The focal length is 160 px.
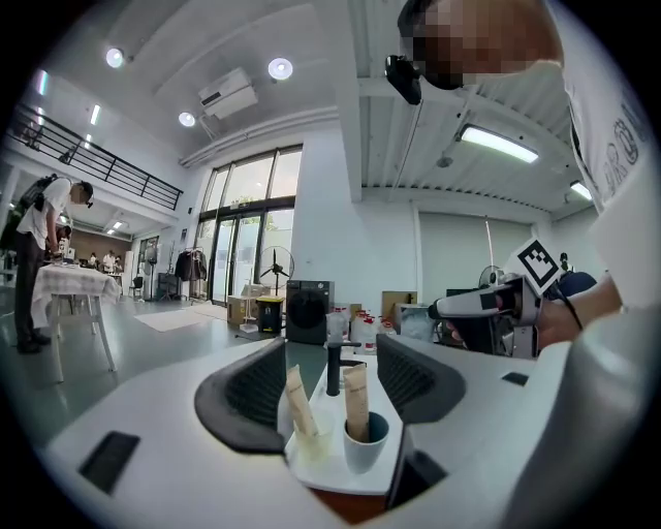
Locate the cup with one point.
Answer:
[365, 441]

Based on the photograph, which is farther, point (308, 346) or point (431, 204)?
point (431, 204)

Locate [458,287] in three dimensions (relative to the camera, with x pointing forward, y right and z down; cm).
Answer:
(241.0, 236.8, 44.5)

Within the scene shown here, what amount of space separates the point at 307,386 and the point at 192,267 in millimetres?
3924

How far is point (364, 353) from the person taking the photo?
1601 millimetres

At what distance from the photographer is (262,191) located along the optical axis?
358.4 centimetres

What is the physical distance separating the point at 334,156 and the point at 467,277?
3669 millimetres

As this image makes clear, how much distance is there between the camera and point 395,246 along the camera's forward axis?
2.595m

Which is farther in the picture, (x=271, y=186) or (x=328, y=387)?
(x=271, y=186)

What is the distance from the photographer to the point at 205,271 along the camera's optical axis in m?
3.433

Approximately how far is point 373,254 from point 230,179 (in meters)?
4.665

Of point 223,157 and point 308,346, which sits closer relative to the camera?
point 308,346

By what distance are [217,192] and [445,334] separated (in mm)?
6528

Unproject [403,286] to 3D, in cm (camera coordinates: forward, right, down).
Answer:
(249.2, 123.3, 38.9)

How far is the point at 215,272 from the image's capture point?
3582 millimetres

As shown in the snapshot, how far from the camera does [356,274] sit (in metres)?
2.650

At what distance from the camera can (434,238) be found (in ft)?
8.511

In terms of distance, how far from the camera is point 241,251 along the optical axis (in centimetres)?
347.5
